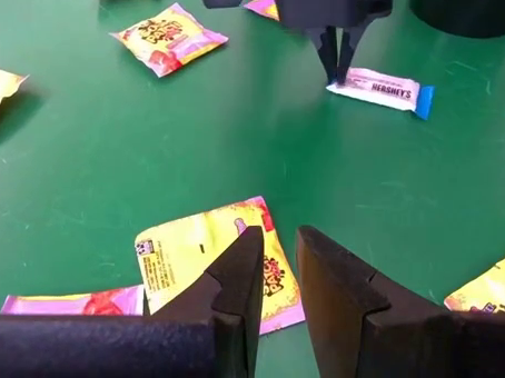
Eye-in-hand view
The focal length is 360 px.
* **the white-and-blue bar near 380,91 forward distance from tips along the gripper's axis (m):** 0.210
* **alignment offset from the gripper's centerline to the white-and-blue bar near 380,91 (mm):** right: 97, up: 24
